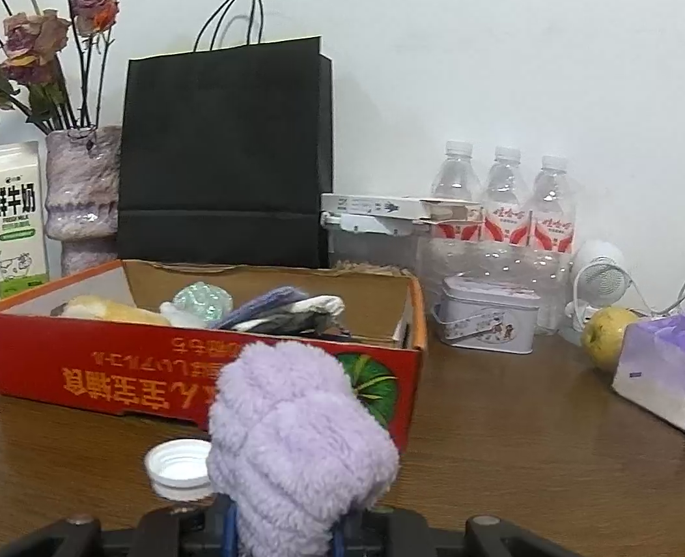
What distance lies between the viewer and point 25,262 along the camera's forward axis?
1.783 feet

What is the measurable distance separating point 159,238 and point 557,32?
59.3 centimetres

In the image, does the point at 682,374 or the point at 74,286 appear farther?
the point at 74,286

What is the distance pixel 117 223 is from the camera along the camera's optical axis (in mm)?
560

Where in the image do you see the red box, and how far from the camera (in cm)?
(125,369), 28.8 cm

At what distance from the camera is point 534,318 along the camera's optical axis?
50.0cm

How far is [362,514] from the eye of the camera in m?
0.093

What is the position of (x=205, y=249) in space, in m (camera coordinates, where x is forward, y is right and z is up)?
(0.550, -0.158, 0.037)

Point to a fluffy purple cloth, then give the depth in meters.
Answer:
(297, 457), 0.096 meters

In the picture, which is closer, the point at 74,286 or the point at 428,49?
the point at 74,286

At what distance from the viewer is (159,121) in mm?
535

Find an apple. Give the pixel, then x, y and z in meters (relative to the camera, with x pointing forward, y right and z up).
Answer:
(607, 327), at (0.446, 0.275, -0.037)

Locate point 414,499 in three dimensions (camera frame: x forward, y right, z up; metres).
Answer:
(0.240, 0.041, -0.117)

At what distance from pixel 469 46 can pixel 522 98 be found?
95 millimetres

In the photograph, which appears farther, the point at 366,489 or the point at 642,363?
the point at 642,363

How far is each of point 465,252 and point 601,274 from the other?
175mm

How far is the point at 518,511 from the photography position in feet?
0.762

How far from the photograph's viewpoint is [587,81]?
0.563 meters

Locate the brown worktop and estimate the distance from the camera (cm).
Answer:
(542,477), 26.6 cm

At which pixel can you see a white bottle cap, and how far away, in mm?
(177, 468), 223 mm

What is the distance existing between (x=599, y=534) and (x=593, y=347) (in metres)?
0.284

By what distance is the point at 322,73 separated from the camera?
515 mm

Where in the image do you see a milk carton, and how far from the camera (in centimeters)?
(18, 219), 53.0 centimeters
